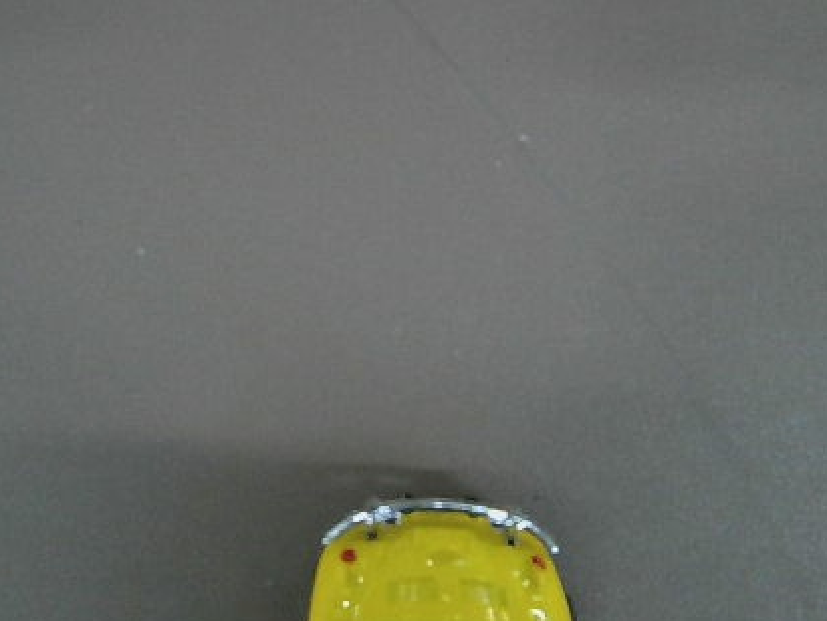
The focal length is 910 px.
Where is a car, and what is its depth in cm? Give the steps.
Location: (439, 604)
Endpoints: (310, 613), (572, 613)
Span in pixels = 572 − 310 = 262 px
True span ≈ 4.5 cm
Depth = focal length × true span ÷ span in pixels = 910 × 4.5 ÷ 262 = 15.6 cm
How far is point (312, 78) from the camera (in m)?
0.183
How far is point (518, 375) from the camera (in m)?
0.179
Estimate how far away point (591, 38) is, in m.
0.182
